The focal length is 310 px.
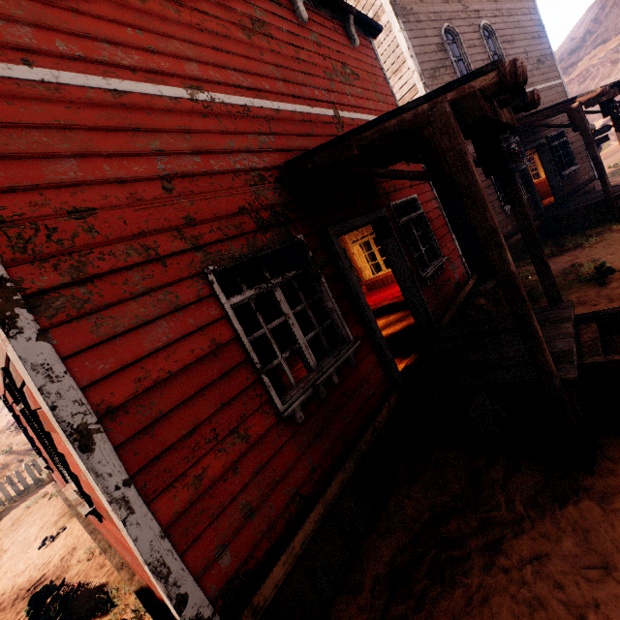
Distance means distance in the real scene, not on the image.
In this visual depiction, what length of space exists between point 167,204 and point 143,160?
41 centimetres

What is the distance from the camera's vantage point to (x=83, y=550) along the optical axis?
5820 mm

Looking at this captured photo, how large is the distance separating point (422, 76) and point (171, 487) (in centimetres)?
1043

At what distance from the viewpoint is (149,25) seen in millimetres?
2951

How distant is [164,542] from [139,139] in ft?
9.99

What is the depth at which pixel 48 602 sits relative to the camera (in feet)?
15.0

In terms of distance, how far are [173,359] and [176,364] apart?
0.04 meters

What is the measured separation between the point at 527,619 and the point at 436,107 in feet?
13.0

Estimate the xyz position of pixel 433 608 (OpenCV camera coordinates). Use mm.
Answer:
(1005, 2433, 2523)

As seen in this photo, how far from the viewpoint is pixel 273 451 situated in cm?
273

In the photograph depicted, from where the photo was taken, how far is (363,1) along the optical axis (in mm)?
8477

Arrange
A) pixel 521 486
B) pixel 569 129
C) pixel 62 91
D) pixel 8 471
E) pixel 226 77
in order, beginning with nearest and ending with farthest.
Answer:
pixel 62 91 → pixel 521 486 → pixel 226 77 → pixel 569 129 → pixel 8 471

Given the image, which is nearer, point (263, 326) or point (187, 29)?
point (263, 326)

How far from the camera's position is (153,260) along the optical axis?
2.43 metres

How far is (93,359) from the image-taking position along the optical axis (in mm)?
2008

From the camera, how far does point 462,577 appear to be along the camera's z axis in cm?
261

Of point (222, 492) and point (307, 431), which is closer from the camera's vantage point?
point (222, 492)

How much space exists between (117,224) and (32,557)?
846cm

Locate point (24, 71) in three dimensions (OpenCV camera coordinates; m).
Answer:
(-1.96, -1.64, 2.13)

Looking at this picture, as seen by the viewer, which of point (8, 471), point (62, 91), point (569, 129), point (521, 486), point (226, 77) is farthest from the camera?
point (8, 471)

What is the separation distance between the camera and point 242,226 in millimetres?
3131

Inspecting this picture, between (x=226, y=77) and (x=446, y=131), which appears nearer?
(x=446, y=131)

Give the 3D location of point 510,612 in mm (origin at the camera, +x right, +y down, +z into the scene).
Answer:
(1471, 2226, 2279)
